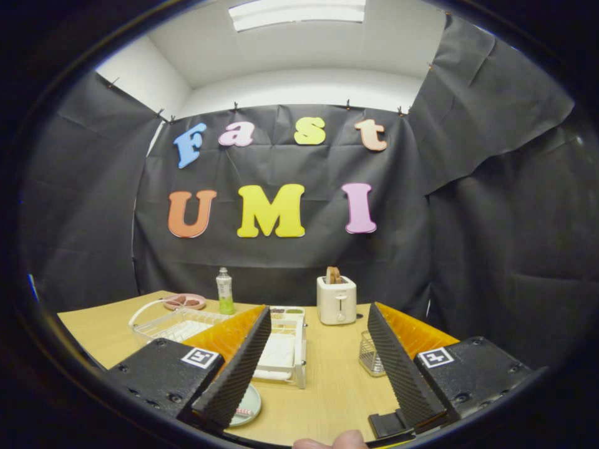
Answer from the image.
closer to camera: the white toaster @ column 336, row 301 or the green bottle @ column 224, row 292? The white toaster.
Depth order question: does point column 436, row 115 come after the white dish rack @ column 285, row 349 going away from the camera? Yes.
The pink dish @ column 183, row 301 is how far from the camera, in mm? 733 mm.
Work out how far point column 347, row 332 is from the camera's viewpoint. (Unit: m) 0.497 m.
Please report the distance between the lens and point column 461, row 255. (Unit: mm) 647 mm.
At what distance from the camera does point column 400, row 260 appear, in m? 0.930 m.
